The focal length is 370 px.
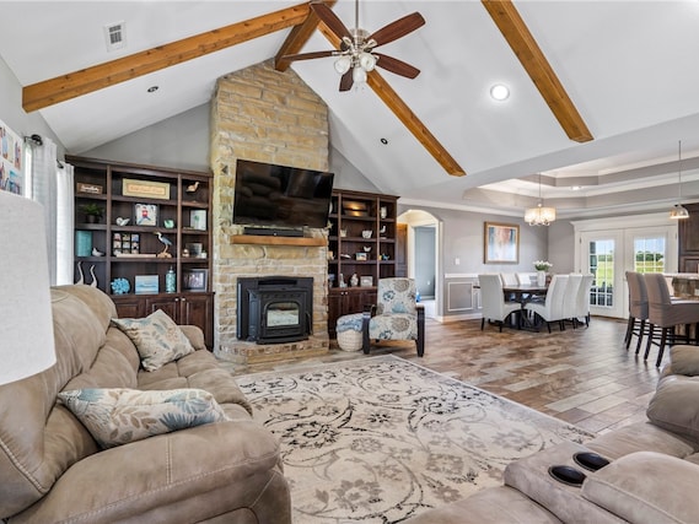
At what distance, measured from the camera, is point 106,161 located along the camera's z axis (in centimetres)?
436

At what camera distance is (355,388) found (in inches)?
137

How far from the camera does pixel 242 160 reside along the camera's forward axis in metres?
4.68

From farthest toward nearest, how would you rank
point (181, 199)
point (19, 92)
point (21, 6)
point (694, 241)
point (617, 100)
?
point (694, 241) → point (181, 199) → point (617, 100) → point (19, 92) → point (21, 6)

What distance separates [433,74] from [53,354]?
4331 millimetres

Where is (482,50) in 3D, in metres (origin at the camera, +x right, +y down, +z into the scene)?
(1.29, -2.05, 3.60)

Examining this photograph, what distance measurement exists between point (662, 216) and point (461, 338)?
507 cm

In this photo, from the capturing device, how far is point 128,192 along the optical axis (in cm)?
458

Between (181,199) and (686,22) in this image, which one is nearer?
(686,22)

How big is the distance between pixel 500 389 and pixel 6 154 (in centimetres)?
418

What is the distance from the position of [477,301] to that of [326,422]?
20.1 feet

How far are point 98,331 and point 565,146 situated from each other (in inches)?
175

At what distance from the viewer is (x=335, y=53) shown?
3.07m

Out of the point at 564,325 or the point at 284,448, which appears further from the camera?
the point at 564,325

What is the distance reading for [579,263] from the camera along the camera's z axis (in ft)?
28.5

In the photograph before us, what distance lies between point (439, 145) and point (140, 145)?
3882 mm

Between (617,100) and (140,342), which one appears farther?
(617,100)

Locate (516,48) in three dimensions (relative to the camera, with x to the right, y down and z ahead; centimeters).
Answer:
(149, -191, 331)

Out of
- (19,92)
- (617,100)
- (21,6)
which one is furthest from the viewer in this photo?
(617,100)

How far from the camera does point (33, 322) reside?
0.60m

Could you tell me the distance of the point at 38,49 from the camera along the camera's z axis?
2.45 meters

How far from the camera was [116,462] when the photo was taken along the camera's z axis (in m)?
1.05

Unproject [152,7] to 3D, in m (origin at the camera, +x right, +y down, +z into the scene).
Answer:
(-1.42, -1.84, 2.69)
